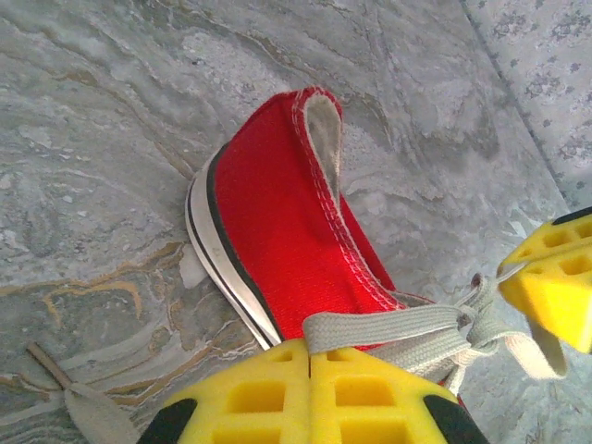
Q: Would you say point (229, 360) is behind point (573, 215), depth-wise, from the camera's view?
A: No.
Q: Looking at this photo, what's the depth of point (474, 177)?
A: I'd estimate 36.1 centimeters.
Q: Which of the two, point (550, 90) or point (154, 251), is further from the camera?
A: Point (550, 90) is the farther one.
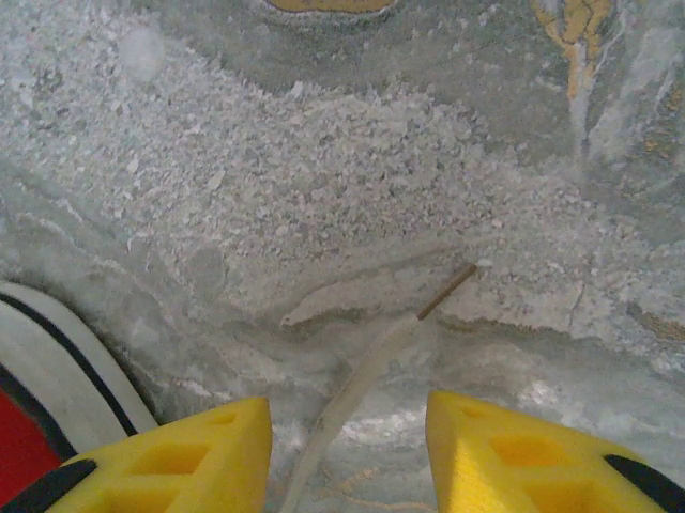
Q: Would you say point (560, 62) is behind point (20, 279), depth-wise, from the camera's view?
A: No.
Q: Looking at this photo, what's the depth of point (161, 127)?
A: I'd estimate 10.3 centimeters.
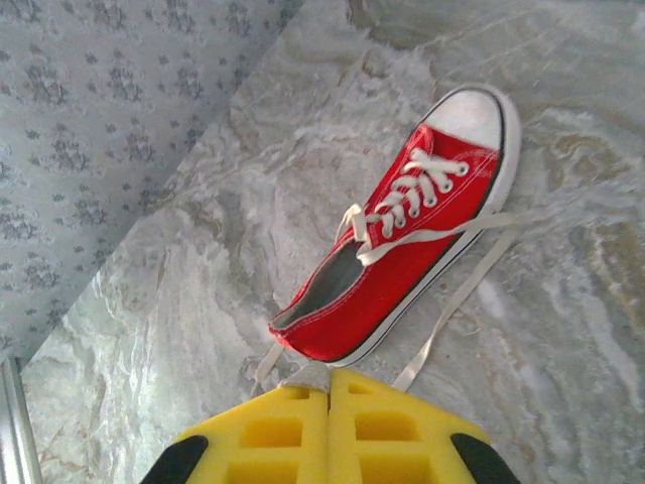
Q: Would you say point (271, 67) is behind point (427, 371), depth-wise, from the camera's view?
A: Yes.
Q: Looking at this photo, what's the depth of point (85, 124)?
A: I'd estimate 50.2 centimeters.
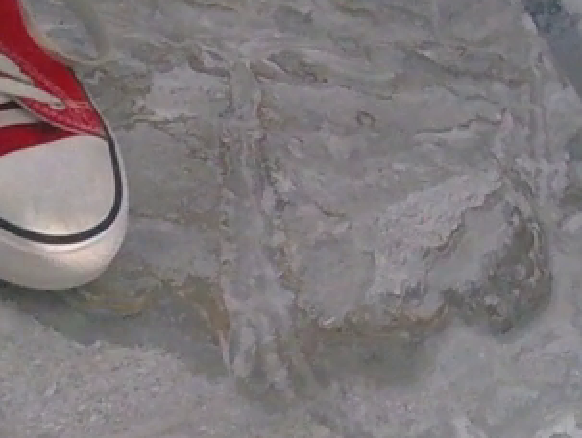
Q: Would you say point (33, 43) is behind point (483, 398), depth-wise, from the camera's view?
A: No.
Q: Looking at this photo, what's the depth of point (533, 396)?
A: I'd estimate 43.0 centimeters.
